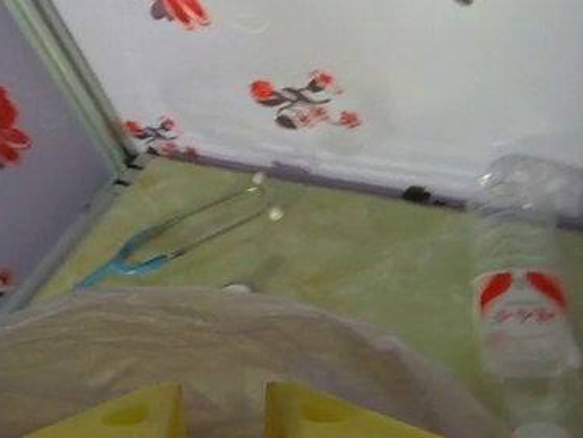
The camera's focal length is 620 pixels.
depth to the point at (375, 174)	62cm.
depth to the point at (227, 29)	56cm.
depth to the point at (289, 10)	51cm.
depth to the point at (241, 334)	19cm.
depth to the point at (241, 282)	59cm.
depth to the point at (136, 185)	73cm.
